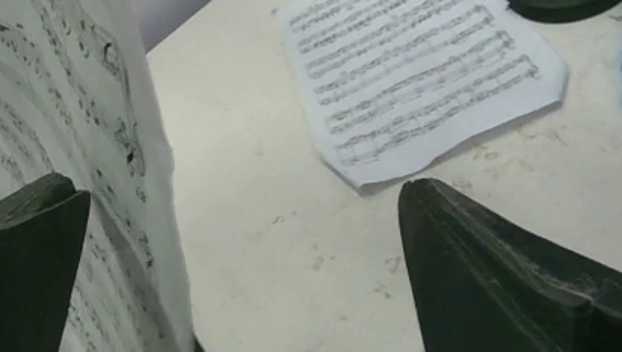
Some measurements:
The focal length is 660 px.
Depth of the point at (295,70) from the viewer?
66.8cm

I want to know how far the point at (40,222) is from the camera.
11.7cm

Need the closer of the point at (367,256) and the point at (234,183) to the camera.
the point at (367,256)

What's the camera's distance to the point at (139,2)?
81.1cm

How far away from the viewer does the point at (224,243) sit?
56.6cm

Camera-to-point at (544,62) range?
53.8cm

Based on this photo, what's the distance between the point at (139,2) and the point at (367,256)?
49.4cm

